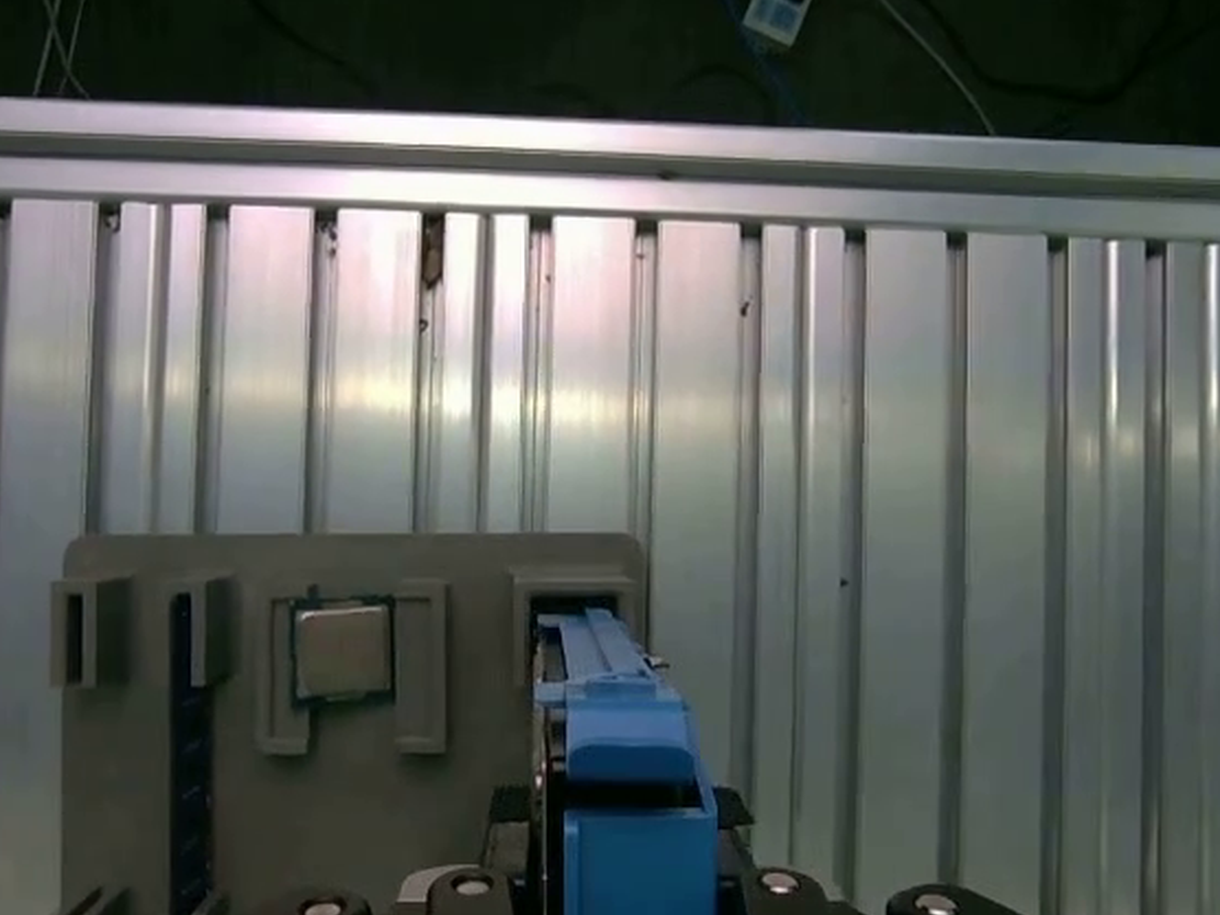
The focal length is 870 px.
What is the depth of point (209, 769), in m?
0.306
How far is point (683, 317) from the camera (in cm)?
32.8
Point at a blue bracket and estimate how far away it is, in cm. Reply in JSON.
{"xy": [639, 861], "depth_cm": 11.7}
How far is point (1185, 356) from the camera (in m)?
0.335
